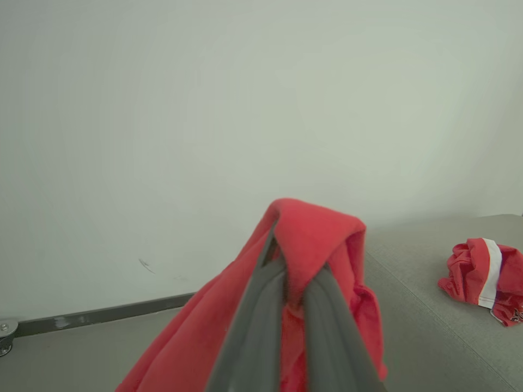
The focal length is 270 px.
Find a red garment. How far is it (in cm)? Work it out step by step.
Location: (488, 281)
Edge pixels: (479, 305), (511, 247)
Size in the image = sqrt((511 - 479)^2 + (305 - 247)^2) = 66 px
True size ≈ 13.1 cm
Distance = focal length * true size / size in the image = 270 * 13.1 / 66 = 53.6 cm
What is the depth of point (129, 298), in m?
0.746
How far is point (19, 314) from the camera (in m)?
0.620
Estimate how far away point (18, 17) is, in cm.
40.5
